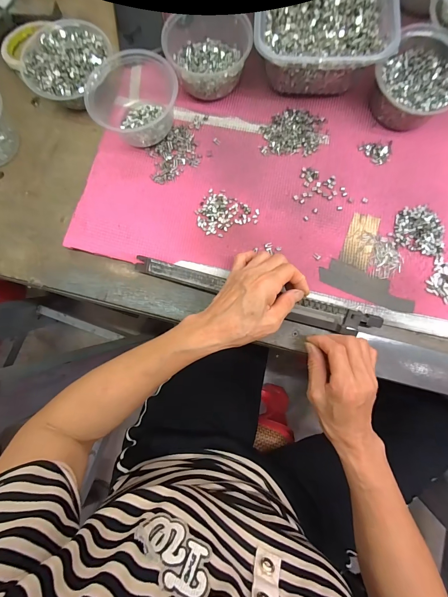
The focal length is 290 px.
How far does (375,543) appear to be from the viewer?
305mm

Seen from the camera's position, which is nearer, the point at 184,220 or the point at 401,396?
the point at 184,220

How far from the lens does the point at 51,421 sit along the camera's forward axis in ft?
0.971

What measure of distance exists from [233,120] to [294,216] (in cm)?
16.8

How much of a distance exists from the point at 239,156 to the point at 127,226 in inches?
7.17

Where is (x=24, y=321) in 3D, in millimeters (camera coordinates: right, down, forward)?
(-615, 70, 890)

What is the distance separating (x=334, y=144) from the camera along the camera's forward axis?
0.401 metres

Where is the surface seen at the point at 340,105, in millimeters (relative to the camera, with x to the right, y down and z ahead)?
(164, -273, 408)

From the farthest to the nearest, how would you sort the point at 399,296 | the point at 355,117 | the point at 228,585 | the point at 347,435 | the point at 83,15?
the point at 83,15
the point at 355,117
the point at 399,296
the point at 347,435
the point at 228,585

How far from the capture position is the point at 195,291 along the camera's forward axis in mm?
384

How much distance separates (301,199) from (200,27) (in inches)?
11.70

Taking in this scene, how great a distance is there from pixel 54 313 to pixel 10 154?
600 millimetres

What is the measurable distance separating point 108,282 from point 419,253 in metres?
0.409

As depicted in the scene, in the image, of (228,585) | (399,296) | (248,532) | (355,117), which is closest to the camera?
(228,585)

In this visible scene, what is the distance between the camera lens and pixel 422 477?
0.500 metres

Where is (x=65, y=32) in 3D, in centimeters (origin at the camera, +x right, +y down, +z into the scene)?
(-21.8, -36.6, 39.7)

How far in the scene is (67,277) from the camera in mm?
391

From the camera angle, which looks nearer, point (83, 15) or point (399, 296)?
point (399, 296)

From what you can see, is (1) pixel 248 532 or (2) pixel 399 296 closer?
(1) pixel 248 532

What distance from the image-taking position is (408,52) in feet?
1.243

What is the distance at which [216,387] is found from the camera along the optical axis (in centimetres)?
59.1

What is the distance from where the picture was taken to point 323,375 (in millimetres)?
322

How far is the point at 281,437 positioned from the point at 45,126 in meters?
0.684
